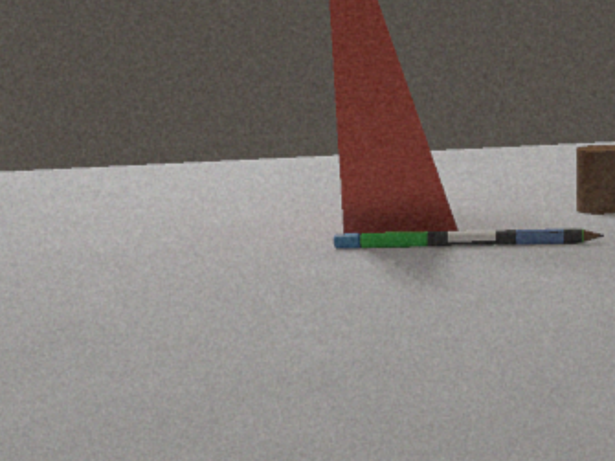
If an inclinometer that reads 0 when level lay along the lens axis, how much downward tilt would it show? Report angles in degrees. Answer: 11
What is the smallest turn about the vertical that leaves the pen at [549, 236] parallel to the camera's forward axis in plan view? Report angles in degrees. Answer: 79
